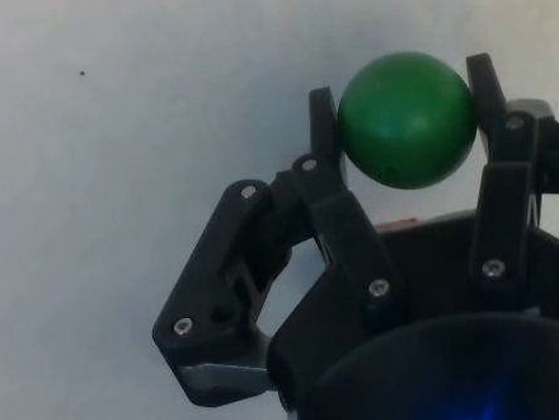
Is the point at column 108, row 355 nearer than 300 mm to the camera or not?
no
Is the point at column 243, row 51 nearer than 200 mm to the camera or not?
no
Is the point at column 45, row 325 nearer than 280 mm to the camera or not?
no
